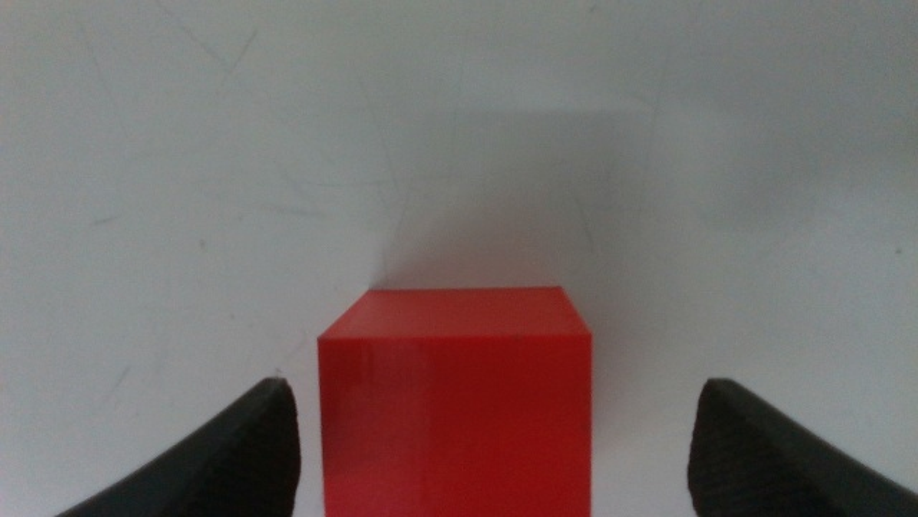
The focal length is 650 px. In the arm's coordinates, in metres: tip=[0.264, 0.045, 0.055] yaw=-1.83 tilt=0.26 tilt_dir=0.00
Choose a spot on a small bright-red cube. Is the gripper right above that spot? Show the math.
Small bright-red cube: pixel (455, 399)
Where the gripper would land: (495, 430)
Gap right in the image ≈ -0.007 m
Gap up in the image ≈ 0.006 m
Image right, in the arm's axes = (cos(yaw), sin(yaw)) = (cos(-1.83), sin(-1.83)) = (-0.256, -0.967)
Image up, in the arm's axes = (-sin(yaw), cos(yaw)) = (0.967, -0.256)
Move = gap right · image right + gap up · image up = -0.007 · (-0.256, -0.967) + 0.006 · (0.967, -0.256) = (0.008, 0.005) m
Target = tip + move = (0.264, 0.045) + (0.008, 0.005) = (0.272, 0.050) m
Distance to move = √(0.008² + 0.005²) = 0.009 m
Lined up (within 0.02 m)? 0.009 < 0.02, so yes
